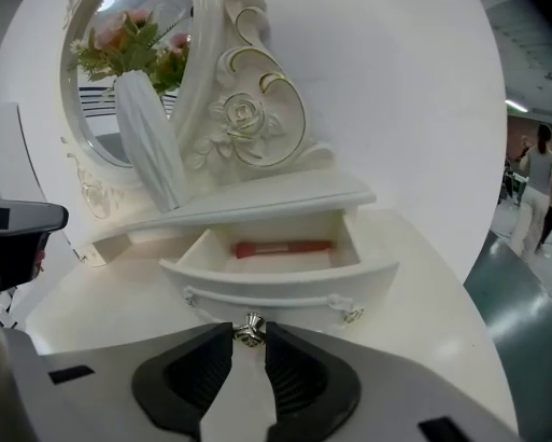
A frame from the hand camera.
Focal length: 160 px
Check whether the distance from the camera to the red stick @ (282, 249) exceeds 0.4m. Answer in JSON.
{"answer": false}
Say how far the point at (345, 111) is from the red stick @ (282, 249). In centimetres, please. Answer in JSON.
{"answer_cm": 23.7}
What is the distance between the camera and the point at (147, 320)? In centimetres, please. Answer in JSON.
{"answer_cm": 14.9}
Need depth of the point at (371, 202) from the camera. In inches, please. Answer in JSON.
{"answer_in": 5.4}
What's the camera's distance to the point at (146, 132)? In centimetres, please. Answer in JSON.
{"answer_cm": 15.5}
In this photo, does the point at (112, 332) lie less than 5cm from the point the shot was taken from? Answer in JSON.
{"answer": false}
